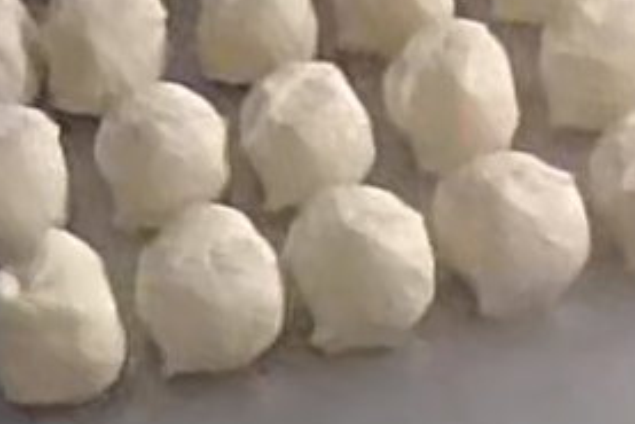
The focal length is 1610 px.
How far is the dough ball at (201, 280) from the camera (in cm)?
52.9
